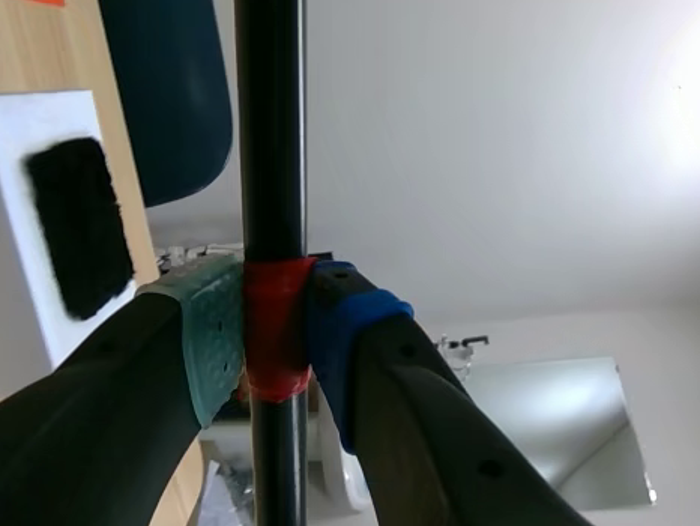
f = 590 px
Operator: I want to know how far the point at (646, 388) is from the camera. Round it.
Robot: 236 centimeters.
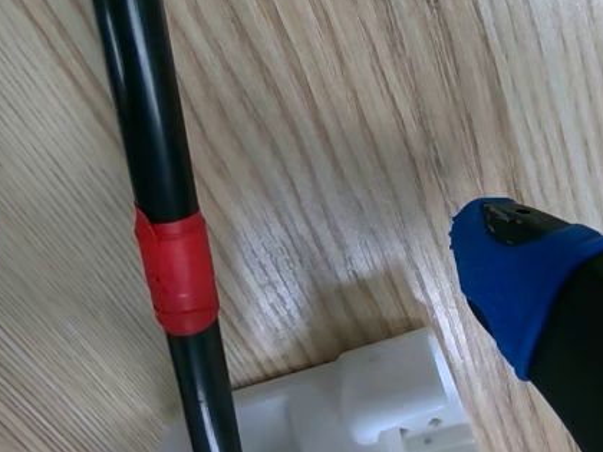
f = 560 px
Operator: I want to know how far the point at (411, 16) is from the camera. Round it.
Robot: 11 centimeters.
